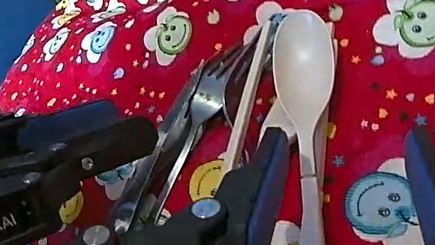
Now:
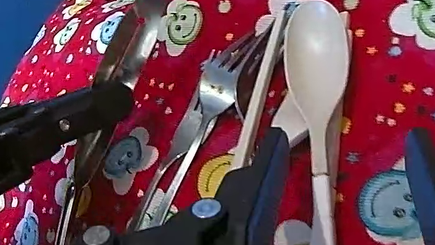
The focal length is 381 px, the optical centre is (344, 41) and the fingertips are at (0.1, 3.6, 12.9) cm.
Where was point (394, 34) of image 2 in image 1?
[377, 44]
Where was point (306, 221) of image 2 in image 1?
[294, 221]
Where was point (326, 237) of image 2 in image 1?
[315, 236]
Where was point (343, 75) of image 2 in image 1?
[329, 83]
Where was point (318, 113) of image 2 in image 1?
[306, 118]
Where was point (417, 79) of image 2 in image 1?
[400, 86]
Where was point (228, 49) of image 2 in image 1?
[217, 58]
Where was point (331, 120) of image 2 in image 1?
[318, 125]
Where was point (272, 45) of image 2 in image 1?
[259, 55]
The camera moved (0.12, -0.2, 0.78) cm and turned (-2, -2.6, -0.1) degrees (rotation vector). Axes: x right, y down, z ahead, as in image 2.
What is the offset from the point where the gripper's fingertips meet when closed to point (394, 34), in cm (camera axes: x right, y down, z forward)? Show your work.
In image 1: (377, 44)
Lens distortion: small
Without the rotation = (377, 44) rotated by (2, 2.6, 0.1) degrees = (395, 31)
Shift in y = 31 − 34 = -3 px, too small to triangulate
Depth ≈ 17.2 cm
Right of the camera = (x − centre x) × depth / focal length = (394 − 344) × 17.2 / 381 = 2.3 cm
Down from the camera = (y − centre y) × depth / focal length = (34 − 41) × 17.2 / 381 = -0.3 cm
Offset = (right, down, depth) − fingertips = (2.3, -0.3, 17.2) − (0.1, 3.6, 12.9) = (2.2, -3.9, 4.3) cm
Is that point where the fingertips would close? no
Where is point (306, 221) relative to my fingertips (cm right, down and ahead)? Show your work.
In image 1: (294, 221)
Lens distortion: noticeable, but triangulation still works here
Without the rotation = (294, 221) rotated by (2, 2.6, 0.1) degrees = (312, 204)
Shift in y = 204 − 221 = -17 px
Pixels from centre = 204 − 41 = 163 px
Depth = (focal length × move down − pixels from centre × move ahead) / shift = (381 × (-0.2) − 163 × 0.78) / (-17) = (-76.2 − 127.14) / (-17) = -203.34 / (-17) = 12.0 cm
Right of the camera ≈ -1.3 cm
Down from the camera ≈ 6.2 cm
Offset = (right, down, depth) − fingertips = (-1.3, 6.2, 12.0) − (0.1, 3.6, 12.9) = (-1.4, 2.6, -0.9) cm
Is that point where the fingertips would close? no
